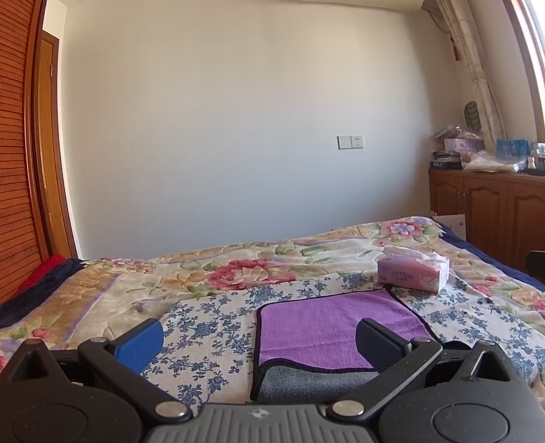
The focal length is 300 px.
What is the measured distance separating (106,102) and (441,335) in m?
2.09

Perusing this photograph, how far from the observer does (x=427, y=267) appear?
56.6 cm

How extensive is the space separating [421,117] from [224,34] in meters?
1.43

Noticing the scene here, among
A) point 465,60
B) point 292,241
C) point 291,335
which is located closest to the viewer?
point 291,335

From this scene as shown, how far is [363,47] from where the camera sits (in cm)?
173.4

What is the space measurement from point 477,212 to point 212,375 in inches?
65.01

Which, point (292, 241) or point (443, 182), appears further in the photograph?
point (443, 182)

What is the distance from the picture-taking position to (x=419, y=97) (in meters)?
1.82

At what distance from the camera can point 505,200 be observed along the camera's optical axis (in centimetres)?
117.2

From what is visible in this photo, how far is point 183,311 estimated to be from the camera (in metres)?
0.62

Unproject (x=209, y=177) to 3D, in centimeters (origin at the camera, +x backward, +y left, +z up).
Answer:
(-181.0, 38.3, 27.3)

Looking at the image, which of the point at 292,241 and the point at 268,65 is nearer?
the point at 292,241

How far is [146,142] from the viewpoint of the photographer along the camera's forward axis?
1.73m

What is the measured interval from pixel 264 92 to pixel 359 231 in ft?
3.63

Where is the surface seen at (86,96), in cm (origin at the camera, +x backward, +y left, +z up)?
(-163.0, 124.0, 89.0)

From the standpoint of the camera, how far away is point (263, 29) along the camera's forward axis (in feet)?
5.46

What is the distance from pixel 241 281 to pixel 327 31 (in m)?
1.75

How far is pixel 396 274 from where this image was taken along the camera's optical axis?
62.1 centimetres

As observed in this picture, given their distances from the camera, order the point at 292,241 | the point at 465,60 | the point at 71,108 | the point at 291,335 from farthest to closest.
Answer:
the point at 71,108 > the point at 465,60 > the point at 292,241 > the point at 291,335

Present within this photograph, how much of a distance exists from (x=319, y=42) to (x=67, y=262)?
6.145 feet

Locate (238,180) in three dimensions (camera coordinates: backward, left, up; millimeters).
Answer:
(-1828, 206, 251)

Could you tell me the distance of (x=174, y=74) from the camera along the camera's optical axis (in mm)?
1673

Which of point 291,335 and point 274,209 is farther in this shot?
point 274,209
